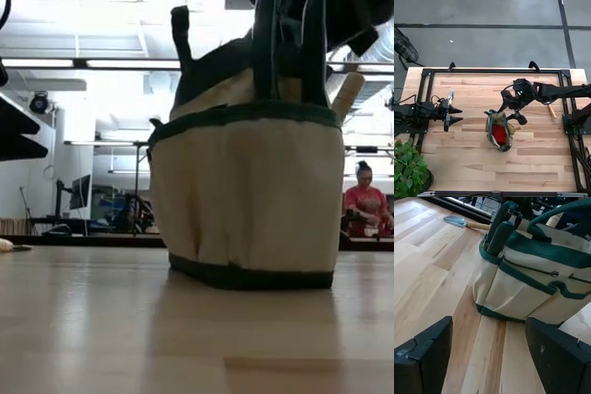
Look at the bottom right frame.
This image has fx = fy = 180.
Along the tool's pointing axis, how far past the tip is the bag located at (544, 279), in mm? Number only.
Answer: 132
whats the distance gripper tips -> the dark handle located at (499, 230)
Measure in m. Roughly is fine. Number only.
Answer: 0.14
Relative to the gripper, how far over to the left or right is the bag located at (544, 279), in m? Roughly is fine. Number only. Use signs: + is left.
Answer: -0.08
